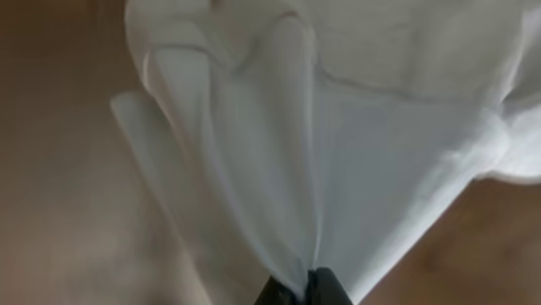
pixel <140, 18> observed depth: 0.314 meters.
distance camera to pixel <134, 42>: 0.322 meters.
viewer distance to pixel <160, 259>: 0.373 meters.
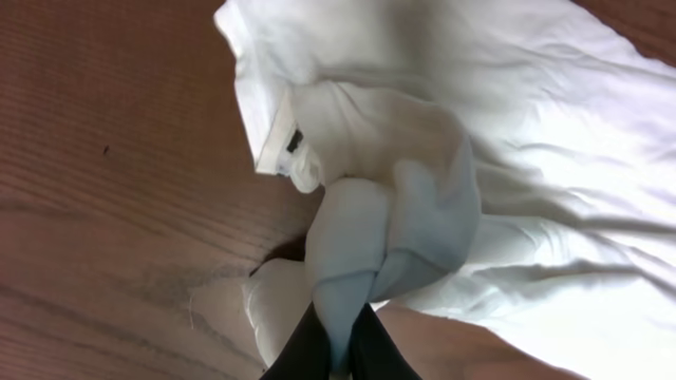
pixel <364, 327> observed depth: 0.071 meters.
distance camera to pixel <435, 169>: 0.233 meters.
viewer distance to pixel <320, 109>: 0.231 meters.
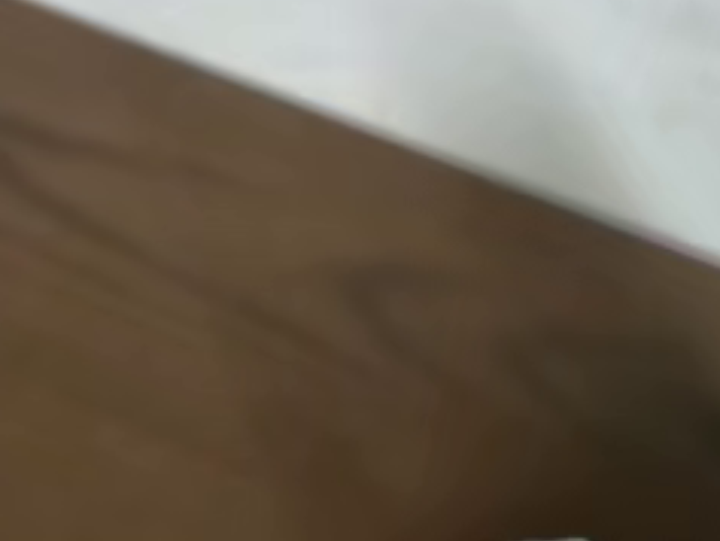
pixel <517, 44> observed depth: 0.481 meters.
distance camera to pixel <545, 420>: 0.470 meters.
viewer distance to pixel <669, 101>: 0.465 meters.
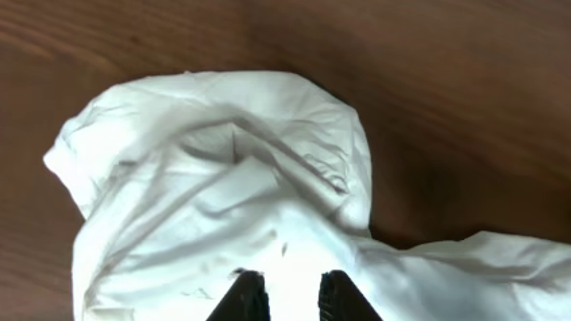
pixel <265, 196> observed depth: 0.273 meters.
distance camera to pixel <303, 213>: 0.276 meters.
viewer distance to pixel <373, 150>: 0.406 meters.
